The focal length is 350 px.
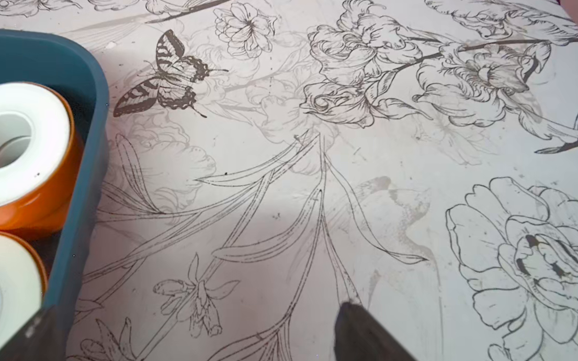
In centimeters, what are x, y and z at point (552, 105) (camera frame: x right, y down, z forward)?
(19.1, -5.7, 32.1)

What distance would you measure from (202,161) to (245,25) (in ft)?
0.43

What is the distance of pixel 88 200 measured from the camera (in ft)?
0.49

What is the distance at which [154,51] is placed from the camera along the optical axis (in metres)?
0.26

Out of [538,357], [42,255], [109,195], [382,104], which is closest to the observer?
[42,255]

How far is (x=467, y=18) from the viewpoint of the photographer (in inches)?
13.86

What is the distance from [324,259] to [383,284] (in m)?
0.03

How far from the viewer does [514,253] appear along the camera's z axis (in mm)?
257

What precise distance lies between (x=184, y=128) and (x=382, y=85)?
0.16m

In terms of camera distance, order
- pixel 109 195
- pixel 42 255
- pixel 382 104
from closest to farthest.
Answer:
pixel 42 255
pixel 109 195
pixel 382 104

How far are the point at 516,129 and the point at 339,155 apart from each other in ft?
0.44

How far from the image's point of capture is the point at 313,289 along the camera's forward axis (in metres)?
0.22

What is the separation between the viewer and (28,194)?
0.14 metres

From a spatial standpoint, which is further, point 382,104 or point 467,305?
point 382,104

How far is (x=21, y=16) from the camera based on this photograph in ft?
0.80

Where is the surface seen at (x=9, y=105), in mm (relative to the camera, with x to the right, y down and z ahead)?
(-147, -36, 154)

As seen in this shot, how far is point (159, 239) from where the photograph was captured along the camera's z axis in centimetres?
20.3

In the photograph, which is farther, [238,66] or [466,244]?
[238,66]

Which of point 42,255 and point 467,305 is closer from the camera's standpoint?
point 42,255

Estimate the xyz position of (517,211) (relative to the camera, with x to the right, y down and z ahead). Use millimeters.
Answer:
(137, 14, 271)

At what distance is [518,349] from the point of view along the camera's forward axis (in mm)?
232

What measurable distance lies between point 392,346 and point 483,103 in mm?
266

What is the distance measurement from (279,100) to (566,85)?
23.0 cm
